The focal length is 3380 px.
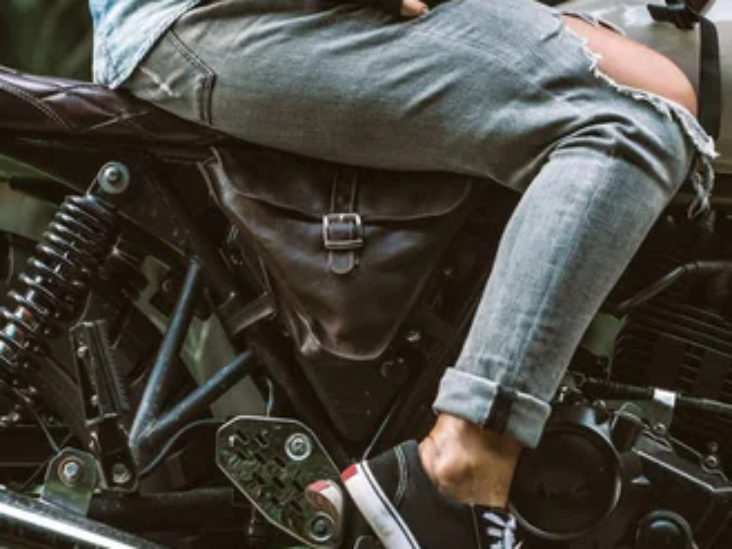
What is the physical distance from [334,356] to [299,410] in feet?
0.41

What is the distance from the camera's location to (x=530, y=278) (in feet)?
15.6

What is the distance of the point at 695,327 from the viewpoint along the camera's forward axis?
17.9ft

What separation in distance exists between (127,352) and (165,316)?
0.12m

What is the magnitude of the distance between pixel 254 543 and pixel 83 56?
385cm

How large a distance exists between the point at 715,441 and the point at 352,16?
3.55 feet

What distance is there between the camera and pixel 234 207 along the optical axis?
509cm

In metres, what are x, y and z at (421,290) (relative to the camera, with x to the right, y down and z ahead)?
(0.08, 0.02, 5.12)

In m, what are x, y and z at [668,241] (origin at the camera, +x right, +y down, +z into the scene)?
(0.48, -0.05, 5.42)

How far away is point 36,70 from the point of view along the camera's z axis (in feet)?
29.8

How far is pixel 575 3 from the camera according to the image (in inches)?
220

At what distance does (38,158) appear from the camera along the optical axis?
5.19m

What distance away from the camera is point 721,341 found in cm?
544

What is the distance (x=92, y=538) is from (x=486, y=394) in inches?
26.2

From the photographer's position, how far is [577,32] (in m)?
5.08

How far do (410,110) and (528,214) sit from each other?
9.1 inches

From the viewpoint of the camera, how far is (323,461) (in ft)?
16.9

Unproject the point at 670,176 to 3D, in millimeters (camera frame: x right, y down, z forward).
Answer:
(439, -141, 4872)
